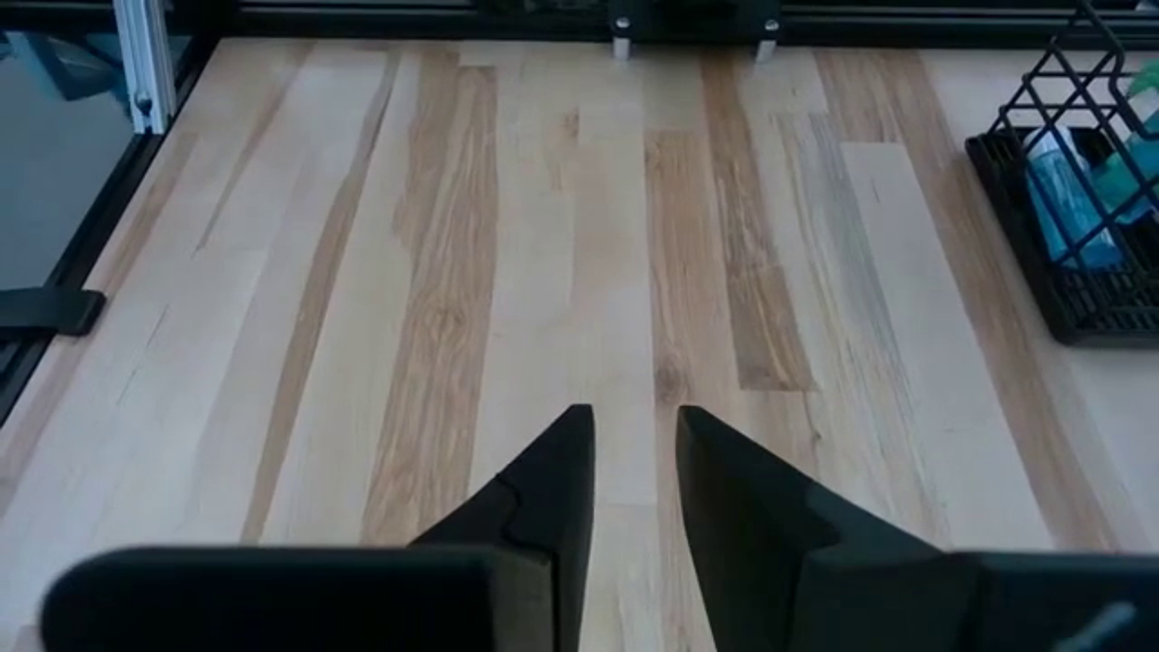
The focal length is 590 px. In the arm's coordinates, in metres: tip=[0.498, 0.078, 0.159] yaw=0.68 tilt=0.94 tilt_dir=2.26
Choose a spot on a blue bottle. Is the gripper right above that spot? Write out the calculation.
Blue bottle: pixel (1053, 169)
Spot straight below the gripper: (606, 584)
Gap right in the image ≈ 0.255 m
Gap up in the image ≈ 0.212 m
Image right, in the arm's axes = (cos(yaw), sin(yaw)) = (cos(0.68), sin(0.68)) = (0.778, 0.629)
Image up, in the arm's axes = (-sin(yaw), cos(yaw)) = (-0.629, 0.778)
Move = gap right · image right + gap up · image up = 0.255 · (0.778, 0.629) + 0.212 · (-0.629, 0.778) = (0.065, 0.325) m
New position = tip + move = (0.498, 0.078) + (0.065, 0.325) = (0.563, 0.403) m
Distance to move = √(0.065² + 0.325²) = 0.331 m
Lined up (within 0.02 m)? 0.331 ≥ 0.02, so no
